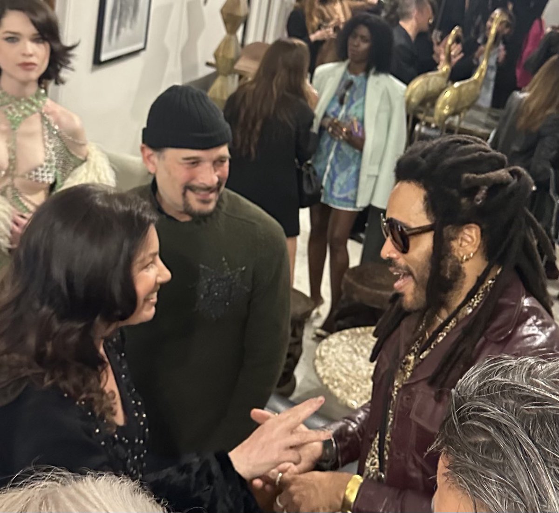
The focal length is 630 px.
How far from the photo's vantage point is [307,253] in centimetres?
500

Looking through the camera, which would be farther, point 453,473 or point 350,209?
point 350,209

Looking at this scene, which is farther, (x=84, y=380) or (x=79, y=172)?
(x=79, y=172)

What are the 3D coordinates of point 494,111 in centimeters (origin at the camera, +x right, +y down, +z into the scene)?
(175, -119, 516)

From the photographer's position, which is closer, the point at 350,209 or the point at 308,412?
the point at 308,412

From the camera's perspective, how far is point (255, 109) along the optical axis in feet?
10.9

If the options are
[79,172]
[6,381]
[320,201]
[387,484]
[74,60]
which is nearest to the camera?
[6,381]

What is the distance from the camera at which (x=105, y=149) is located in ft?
11.0

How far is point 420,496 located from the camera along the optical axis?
1.38 meters

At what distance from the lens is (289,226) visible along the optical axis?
12.3 ft

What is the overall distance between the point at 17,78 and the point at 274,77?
1.42m

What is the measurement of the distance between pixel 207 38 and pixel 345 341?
350 centimetres

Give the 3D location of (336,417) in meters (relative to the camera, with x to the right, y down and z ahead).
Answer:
(0.25, 0.72, 2.83)

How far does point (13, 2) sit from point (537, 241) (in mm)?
1875

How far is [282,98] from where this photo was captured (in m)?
3.33

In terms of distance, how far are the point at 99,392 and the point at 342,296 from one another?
2393mm

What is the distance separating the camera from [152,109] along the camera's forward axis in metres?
1.92

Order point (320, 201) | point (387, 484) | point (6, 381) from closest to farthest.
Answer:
point (6, 381)
point (387, 484)
point (320, 201)

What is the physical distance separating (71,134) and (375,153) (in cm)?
187

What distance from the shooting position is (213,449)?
6.93 ft

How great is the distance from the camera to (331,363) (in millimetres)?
2693

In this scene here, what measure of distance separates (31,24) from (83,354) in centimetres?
143

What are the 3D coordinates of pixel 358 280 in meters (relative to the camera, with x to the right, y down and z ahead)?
(0.44, 0.13, 3.47)
